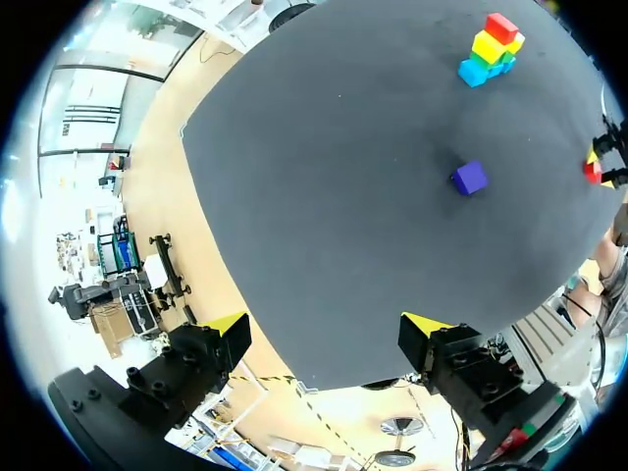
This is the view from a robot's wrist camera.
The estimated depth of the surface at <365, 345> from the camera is 279 mm.
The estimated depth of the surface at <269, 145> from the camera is 290 mm.
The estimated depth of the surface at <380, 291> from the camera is 260 mm.
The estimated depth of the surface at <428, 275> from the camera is 233 mm.
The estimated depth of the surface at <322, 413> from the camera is 1383 mm.
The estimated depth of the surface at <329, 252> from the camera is 279 mm.
